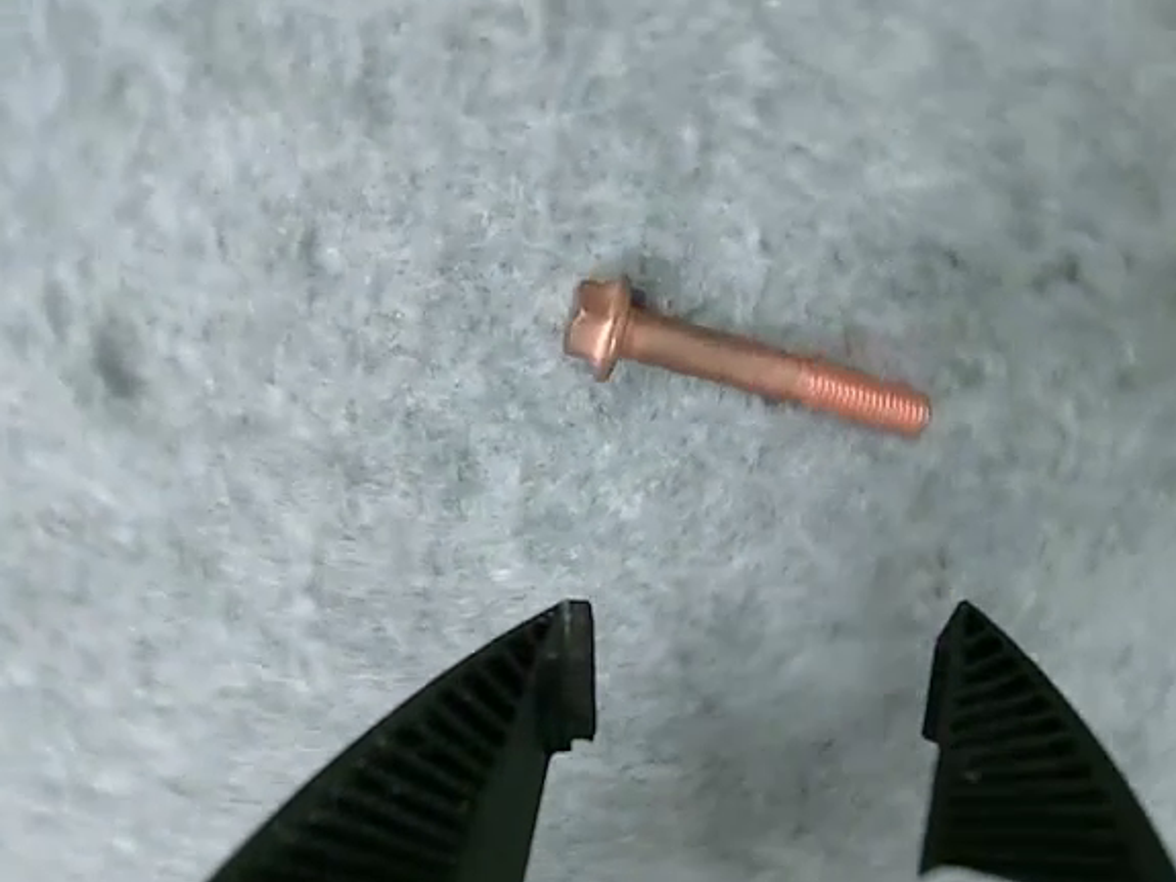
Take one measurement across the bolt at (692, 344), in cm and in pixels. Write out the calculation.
True size ~ 6.9 cm
Endpoints: (568, 321), (909, 385)
Size in pixels = sqrt((909 - 568)**2 + (385 - 321)**2) = 347 px
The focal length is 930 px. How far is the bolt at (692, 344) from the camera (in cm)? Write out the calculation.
Distance = focal length * true size / size in pixels = 930 * 6.9 / 347 = 18.5 cm
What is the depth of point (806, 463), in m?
0.197
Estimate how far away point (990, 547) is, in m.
0.206
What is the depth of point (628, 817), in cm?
22.9
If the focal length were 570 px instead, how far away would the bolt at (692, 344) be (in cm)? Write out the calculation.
Distance = focal length * true size / size in pixels = 570 * 6.9 / 347 = 11.3 cm
